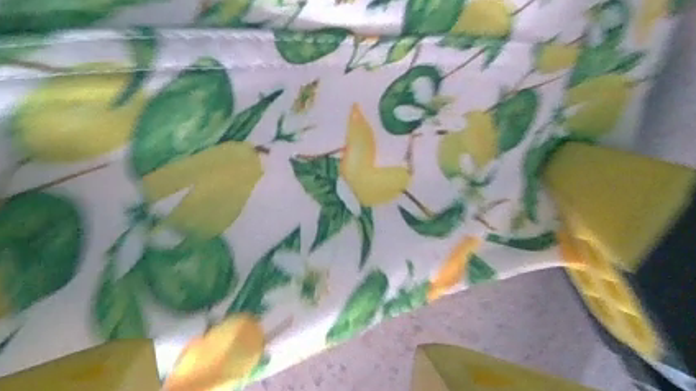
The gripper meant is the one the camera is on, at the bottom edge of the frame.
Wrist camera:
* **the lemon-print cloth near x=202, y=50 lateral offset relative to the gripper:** 0.6 inches left
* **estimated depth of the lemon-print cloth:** 4.3 inches
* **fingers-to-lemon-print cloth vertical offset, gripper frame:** 1.5 inches up
